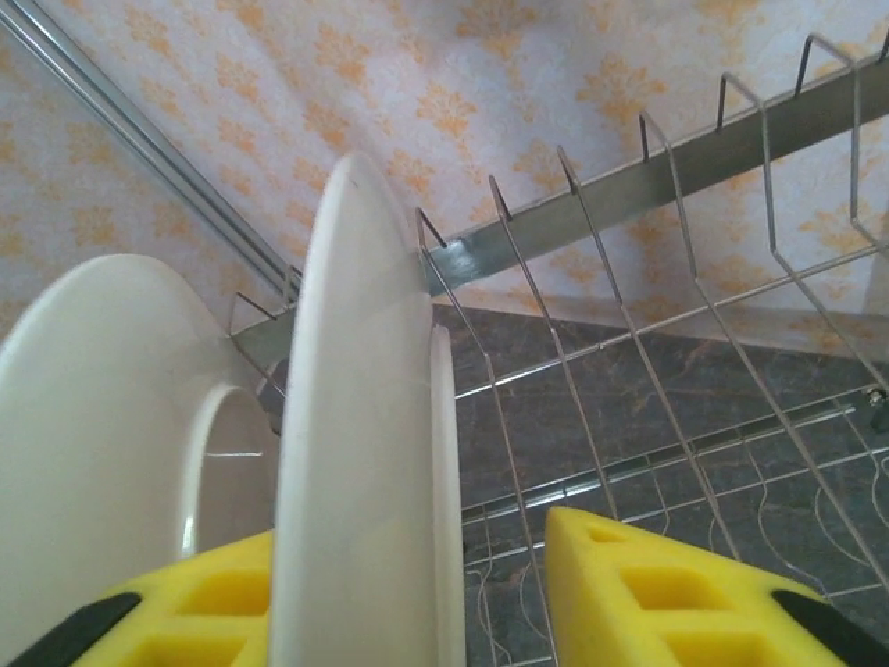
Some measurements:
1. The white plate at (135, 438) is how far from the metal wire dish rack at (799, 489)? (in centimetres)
45.0 cm
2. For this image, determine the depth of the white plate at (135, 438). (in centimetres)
11.0 cm
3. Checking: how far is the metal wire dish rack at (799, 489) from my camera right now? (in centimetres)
40.4 cm
